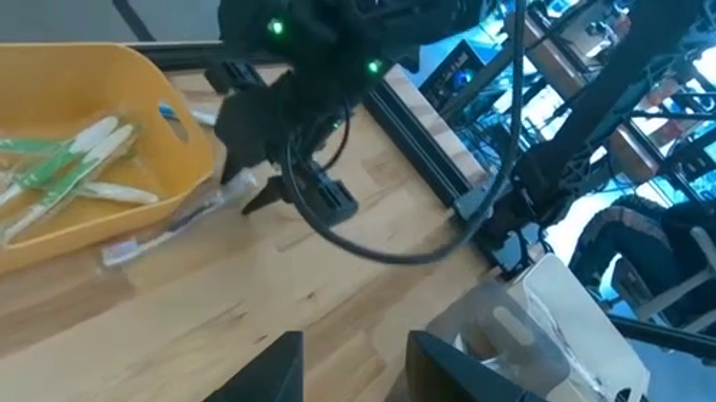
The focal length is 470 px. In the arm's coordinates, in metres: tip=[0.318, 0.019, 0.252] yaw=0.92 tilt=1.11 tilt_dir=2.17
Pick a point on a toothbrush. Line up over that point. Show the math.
Toothbrush: at (28, 180)
Spot straight below the gripper: below the image
Error right in the image ≈ -0.122 m
Error up in the image ≈ 0.209 m
Image right, in the arm's axes = (cos(yaw), sin(yaw)) = (cos(0.92), sin(0.92)) = (0.606, 0.796)
Image up, in the arm's axes = (-sin(yaw), cos(yaw)) = (-0.796, 0.606)
Move = error right × image right + error up × image up = -0.122 × (0.606, 0.796) + 0.209 × (-0.796, 0.606) = (-0.240, 0.030) m
New position = tip + move = (0.318, 0.019) + (-0.240, 0.030) = (0.078, 0.049) m
Distance to move = √((-0.240)² + 0.030²) = 0.242 m
Lined up before the move (within 0.02 m)? 0.242 ≥ 0.02, so no
